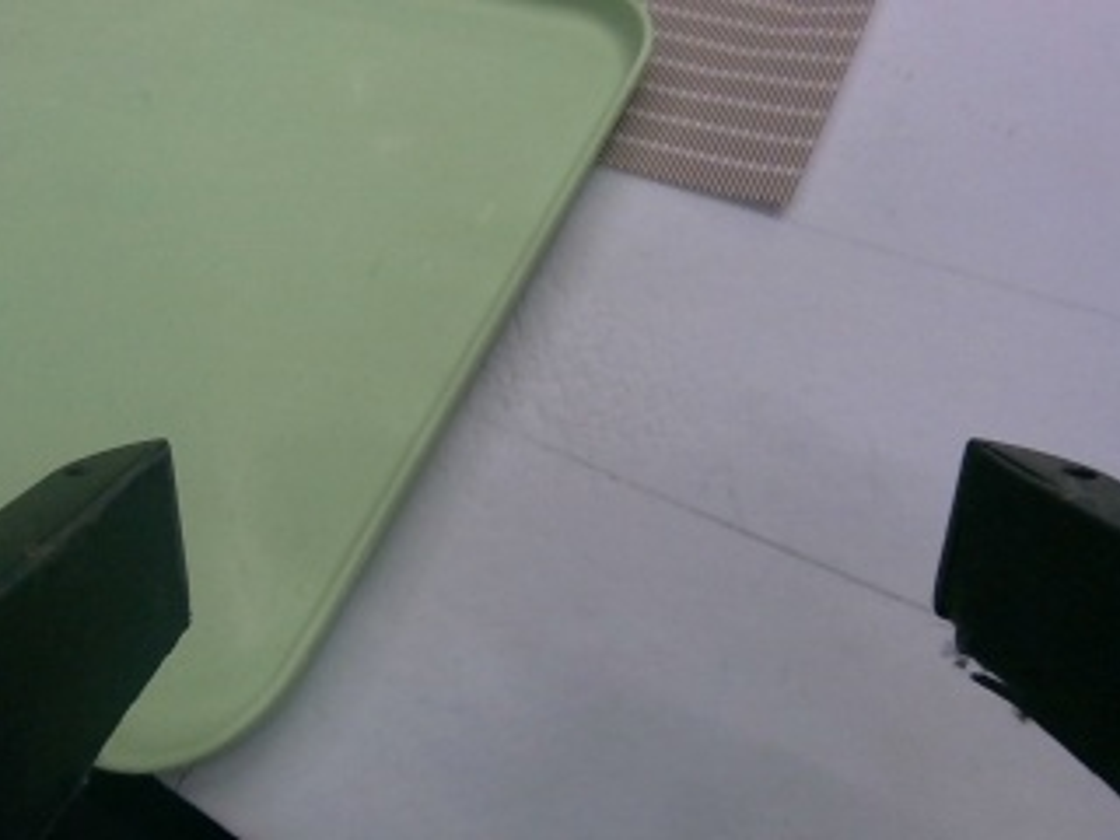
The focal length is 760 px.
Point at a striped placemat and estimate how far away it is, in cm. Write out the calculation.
Position in the image: (750, 61)
Opposite edges: (651, 57), (829, 109)
Size in the image = √((829 - 651)² + (109 - 57)²) = 185 px
True size ≈ 6.0 cm
Distance from the camera = focal length · true size / size in the image = 760 · 6.0 / 185 = 24.6 cm
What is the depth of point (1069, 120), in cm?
22.1
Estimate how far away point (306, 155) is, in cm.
24.8
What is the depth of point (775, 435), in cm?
18.6
